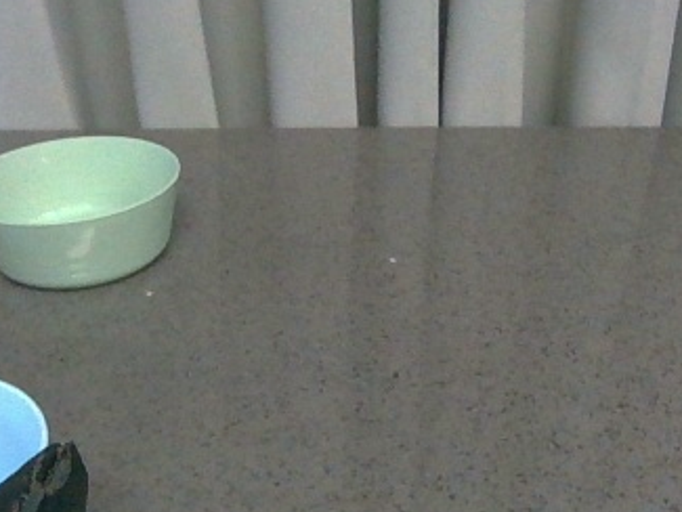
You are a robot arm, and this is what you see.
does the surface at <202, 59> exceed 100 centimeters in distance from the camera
no
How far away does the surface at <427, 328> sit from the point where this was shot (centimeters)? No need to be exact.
The camera is 41 centimeters from the surface at <427, 328>.
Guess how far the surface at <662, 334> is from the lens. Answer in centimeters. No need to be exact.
Around 40 centimeters.
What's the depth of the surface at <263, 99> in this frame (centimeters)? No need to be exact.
67 centimeters.
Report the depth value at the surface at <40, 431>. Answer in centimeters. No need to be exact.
22 centimeters from the camera.
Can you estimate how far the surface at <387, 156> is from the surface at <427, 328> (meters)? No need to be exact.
They're about 0.22 meters apart.
